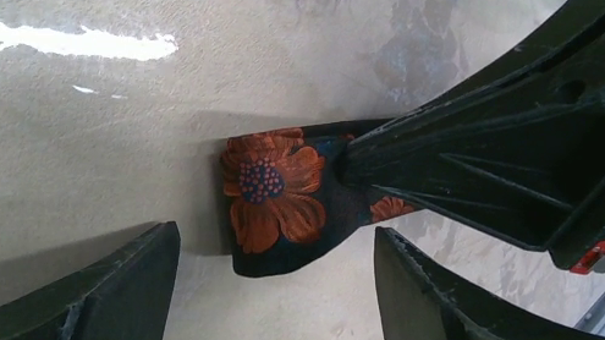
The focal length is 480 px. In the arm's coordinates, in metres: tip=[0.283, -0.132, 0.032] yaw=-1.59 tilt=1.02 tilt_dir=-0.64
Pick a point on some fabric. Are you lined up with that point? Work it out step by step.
Fabric: pixel (293, 213)
Where the gripper would land, going straight down: (257, 231)
Error right in the picture ≈ 0.012 m
Error up in the picture ≈ 0.005 m
Picture right, in the arm's axes = (cos(yaw), sin(yaw)) = (cos(-1.59), sin(-1.59)) = (-0.019, -1.000)
Picture up, in the arm's axes = (-sin(yaw), cos(yaw)) = (1.000, -0.019)
Move = error right * picture right + error up * picture up = 0.012 * (-0.019, -1.000) + 0.005 * (1.000, -0.019) = (0.005, -0.012) m
Target = tip + move = (0.283, -0.132) + (0.005, -0.012) = (0.288, -0.144) m
Distance to move = sqrt(0.005^2 + (-0.012)^2) = 0.013 m
Lined up (within 0.02 m)? 0.013 < 0.02, so yes
